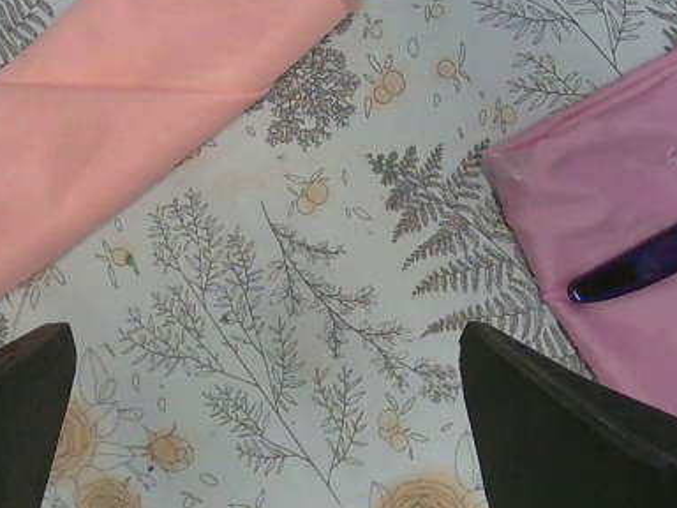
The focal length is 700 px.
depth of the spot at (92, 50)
0.295 m
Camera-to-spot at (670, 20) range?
0.317 m
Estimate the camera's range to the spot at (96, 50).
0.294 m
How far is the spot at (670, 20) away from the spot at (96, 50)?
0.253 m
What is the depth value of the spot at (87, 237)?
0.308 m
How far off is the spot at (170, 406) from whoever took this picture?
0.307 m
